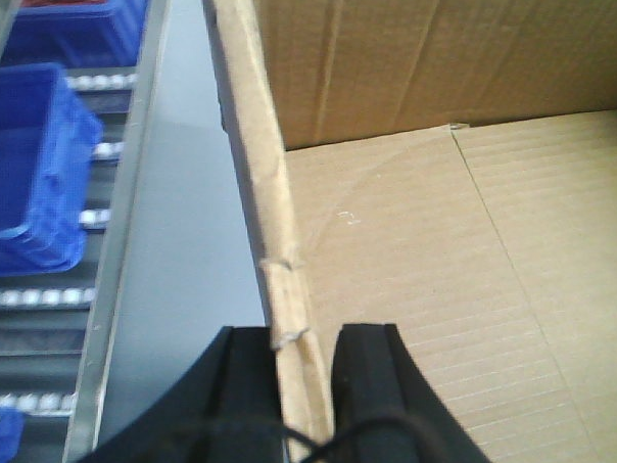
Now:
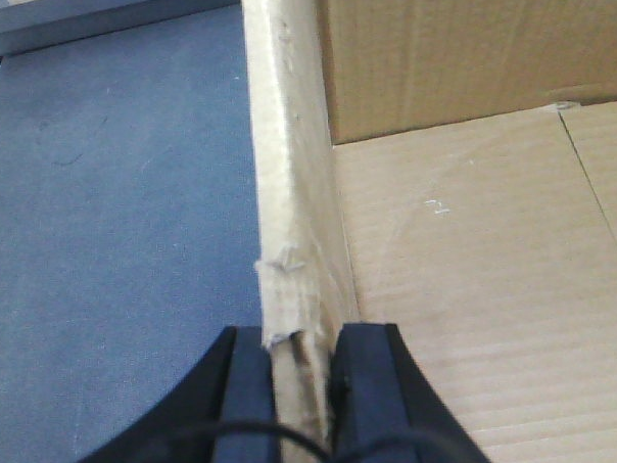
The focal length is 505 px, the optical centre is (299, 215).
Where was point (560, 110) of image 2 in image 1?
[453, 130]
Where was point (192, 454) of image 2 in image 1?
on the gripper
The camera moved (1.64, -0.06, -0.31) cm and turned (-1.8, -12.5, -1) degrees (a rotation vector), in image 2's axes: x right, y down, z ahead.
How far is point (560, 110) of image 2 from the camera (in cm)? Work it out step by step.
In image 1: (453, 130)
Lens distortion: small
Corrected for the turn = (453, 130) rotated by (1.8, 12.5, 1) degrees = (588, 108)
Disparity in x = 588 − 560 = 28 px
Pixels from centre = 588 − 299 = 289 px
Depth = (focal length × move right − pixels from centre × move ahead) ÷ disparity = (505 × 1.64 − 289 × (-0.31)) ÷ 28 = (828.2 − (-89.59)) ÷ 28 = 917.79 ÷ 28 = 32.8 cm
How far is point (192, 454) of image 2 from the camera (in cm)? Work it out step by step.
In image 1: it moves with the camera, so can't triangulate
Depth ≈ 6.8 cm
